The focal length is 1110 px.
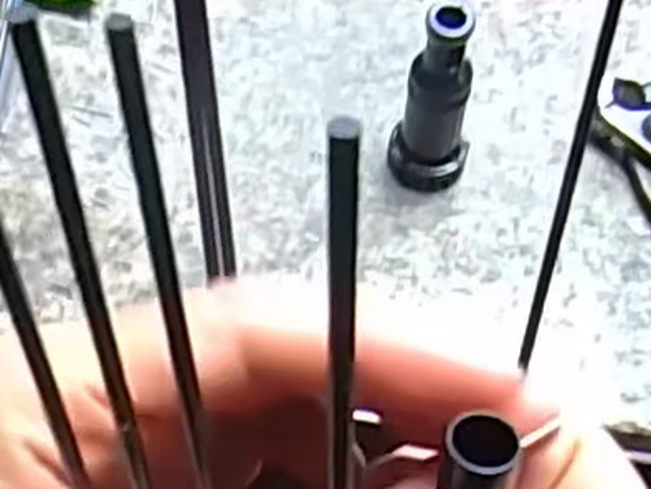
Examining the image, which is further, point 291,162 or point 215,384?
point 291,162

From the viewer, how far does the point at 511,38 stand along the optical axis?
0.38 metres

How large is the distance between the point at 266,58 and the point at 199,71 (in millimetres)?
184

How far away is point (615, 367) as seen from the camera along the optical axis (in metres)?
0.32

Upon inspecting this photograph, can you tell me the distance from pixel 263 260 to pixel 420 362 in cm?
17.7

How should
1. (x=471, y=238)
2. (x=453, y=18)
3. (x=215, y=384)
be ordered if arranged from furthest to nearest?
(x=471, y=238) → (x=453, y=18) → (x=215, y=384)

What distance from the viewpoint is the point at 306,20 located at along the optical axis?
1.242ft

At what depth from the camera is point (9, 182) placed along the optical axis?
34.1 centimetres

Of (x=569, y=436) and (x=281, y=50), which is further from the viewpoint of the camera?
(x=281, y=50)

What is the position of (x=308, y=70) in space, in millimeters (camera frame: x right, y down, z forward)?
(-6, -58, 369)

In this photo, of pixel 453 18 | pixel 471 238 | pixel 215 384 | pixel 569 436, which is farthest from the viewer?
pixel 471 238

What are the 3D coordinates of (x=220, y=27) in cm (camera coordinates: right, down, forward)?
(-3.6, -7.4, 37.5)

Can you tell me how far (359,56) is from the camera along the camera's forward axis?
37.2 cm

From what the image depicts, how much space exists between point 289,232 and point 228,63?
67mm

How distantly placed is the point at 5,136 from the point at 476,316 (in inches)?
6.17

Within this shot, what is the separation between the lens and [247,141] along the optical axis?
1.161 feet

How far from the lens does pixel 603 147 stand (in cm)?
35.5

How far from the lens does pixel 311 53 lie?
14.65 inches

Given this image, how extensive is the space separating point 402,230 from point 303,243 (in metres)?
0.03

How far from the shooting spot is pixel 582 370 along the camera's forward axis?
32.2cm

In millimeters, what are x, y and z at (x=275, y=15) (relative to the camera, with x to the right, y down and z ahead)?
(-17, -79, 379)

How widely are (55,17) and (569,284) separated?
0.19 metres
